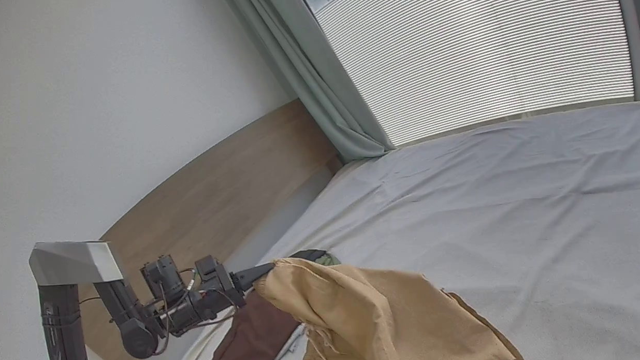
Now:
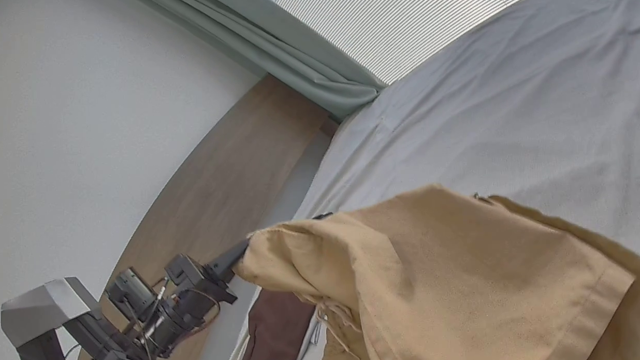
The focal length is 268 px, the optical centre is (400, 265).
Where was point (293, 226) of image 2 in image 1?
[318, 269]
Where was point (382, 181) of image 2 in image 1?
[374, 241]
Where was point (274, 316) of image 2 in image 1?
[260, 321]
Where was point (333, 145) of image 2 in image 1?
[334, 184]
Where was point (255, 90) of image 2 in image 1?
[282, 109]
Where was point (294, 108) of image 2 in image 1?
[310, 138]
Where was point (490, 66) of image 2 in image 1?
[479, 178]
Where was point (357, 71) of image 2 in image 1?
[373, 126]
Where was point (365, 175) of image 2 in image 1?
[360, 230]
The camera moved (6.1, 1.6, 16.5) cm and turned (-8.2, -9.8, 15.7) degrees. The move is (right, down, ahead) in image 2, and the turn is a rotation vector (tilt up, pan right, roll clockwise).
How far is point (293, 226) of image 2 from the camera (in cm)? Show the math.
In image 1: (318, 269)
Lens distortion: small
Corrected for the turn = (318, 269) rotated by (8.2, 9.8, -15.7) degrees = (364, 247)
Shift in x = 364 − 293 = 71 px
Pixels from centre = 364 − 400 = -36 px
Depth = (focal length × move right − pixels from centre × move ahead) / shift = (268 × 6.1 − (-36) × 16.5) / 71 = (1634.8 − (-594)) / 71 = 2228.8 / 71 = 31.4 cm
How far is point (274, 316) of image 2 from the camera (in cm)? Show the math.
In image 1: (260, 321)
Lens distortion: too large to triangulate
Estimated depth ≈ 52.1 cm
